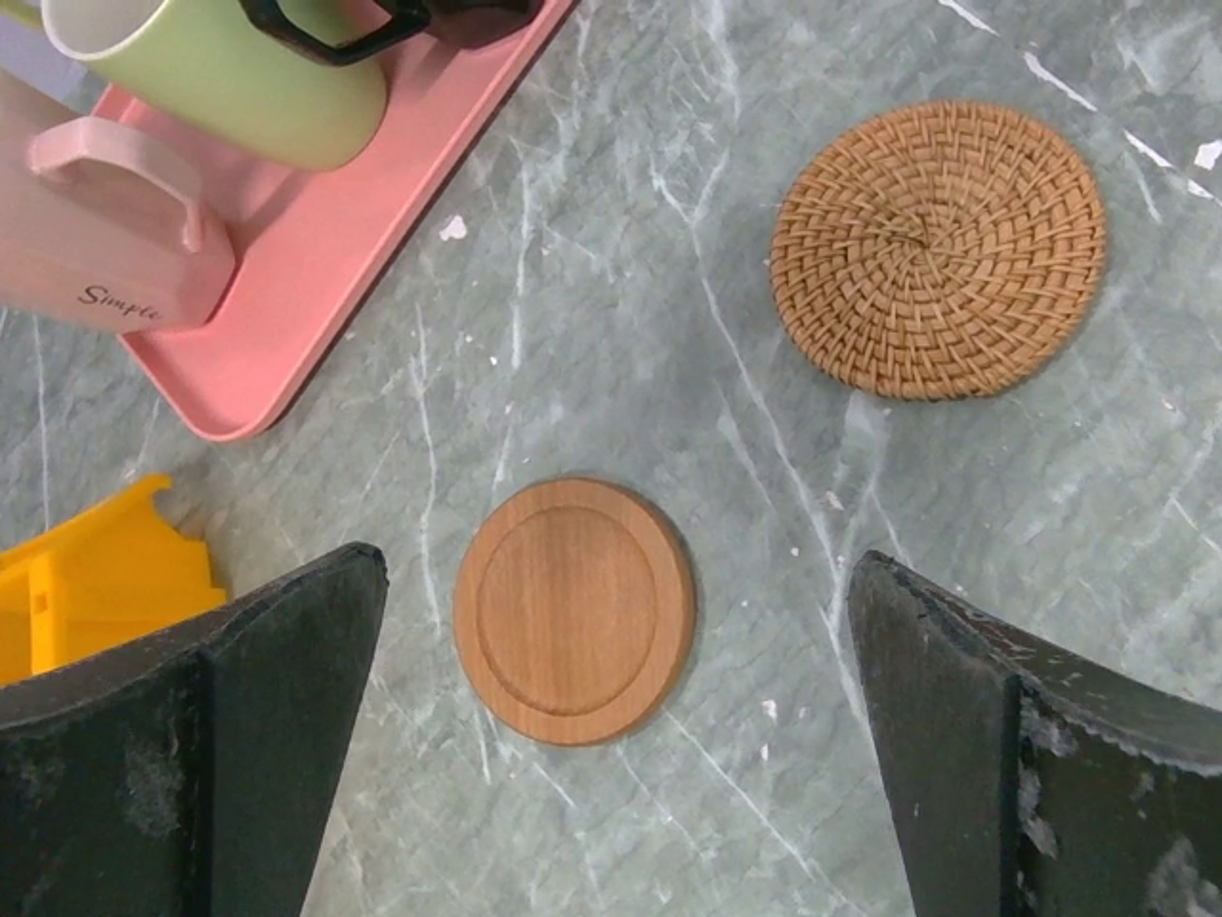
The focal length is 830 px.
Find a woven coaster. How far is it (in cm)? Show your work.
Location: (936, 243)
Endpoints: (772, 250), (1104, 250)
Size in pixels = 1104 - 772 = 332 px
Real size ≈ 9.8 cm
Distance = focal length · real size / size in pixels = 830 · 9.8 / 332 = 24.5 cm
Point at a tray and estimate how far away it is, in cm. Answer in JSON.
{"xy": [323, 224], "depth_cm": 36.1}
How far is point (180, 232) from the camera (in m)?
0.336
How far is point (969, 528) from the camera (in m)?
0.241
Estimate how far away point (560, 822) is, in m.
0.276
